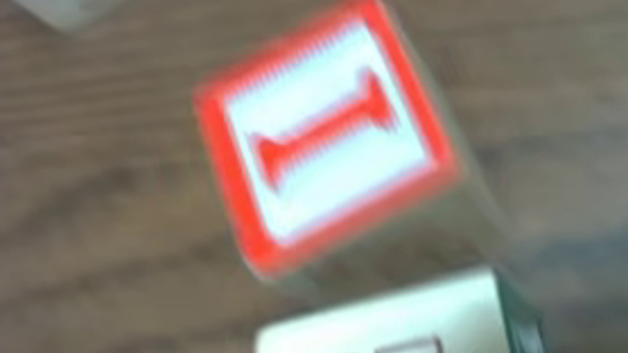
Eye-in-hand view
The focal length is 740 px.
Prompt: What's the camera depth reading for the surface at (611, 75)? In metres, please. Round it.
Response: I'd say 0.11 m.

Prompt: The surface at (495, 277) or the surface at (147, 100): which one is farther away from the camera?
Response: The surface at (147, 100) is further.

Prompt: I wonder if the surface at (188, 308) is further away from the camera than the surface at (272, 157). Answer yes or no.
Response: Yes.

